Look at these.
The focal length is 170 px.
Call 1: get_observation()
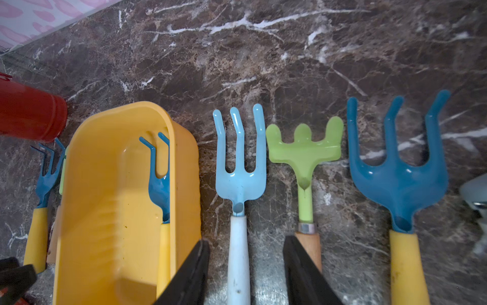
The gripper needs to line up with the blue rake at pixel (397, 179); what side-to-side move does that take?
141 millimetres to the right.
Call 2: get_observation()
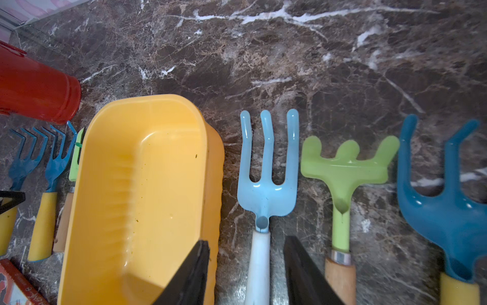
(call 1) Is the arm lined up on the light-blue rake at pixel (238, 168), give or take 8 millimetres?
No.
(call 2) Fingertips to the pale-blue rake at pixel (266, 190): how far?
~90 millimetres.
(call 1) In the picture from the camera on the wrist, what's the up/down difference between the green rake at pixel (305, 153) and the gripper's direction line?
7 millimetres up.
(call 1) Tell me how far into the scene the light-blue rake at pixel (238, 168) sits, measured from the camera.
~202 millimetres.
